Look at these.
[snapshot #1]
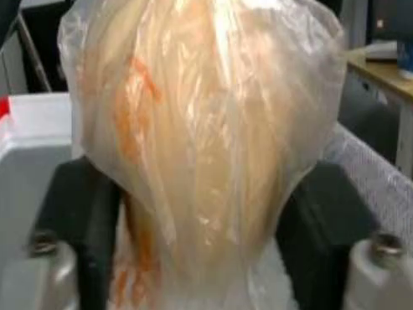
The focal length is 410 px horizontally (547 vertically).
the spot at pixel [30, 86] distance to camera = 8 feet
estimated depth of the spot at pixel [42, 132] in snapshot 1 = 1 foot
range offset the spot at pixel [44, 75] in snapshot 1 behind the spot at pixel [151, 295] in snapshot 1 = 8 feet
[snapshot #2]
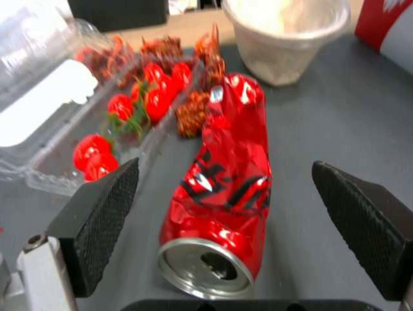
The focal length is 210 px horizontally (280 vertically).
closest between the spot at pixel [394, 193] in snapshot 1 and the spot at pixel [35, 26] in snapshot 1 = the spot at pixel [394, 193] in snapshot 1
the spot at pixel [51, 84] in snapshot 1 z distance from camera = 8 feet
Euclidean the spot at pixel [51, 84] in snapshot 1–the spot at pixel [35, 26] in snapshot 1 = 1 foot
